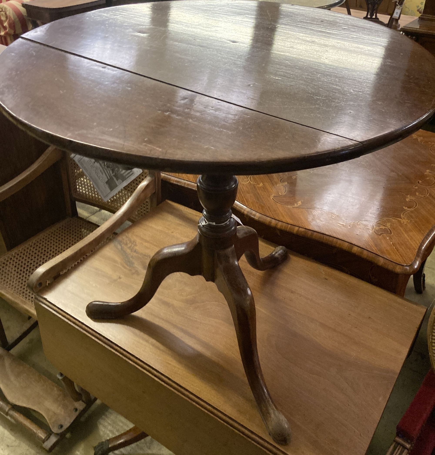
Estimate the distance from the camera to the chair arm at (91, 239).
158 cm
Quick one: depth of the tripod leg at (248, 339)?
133 cm
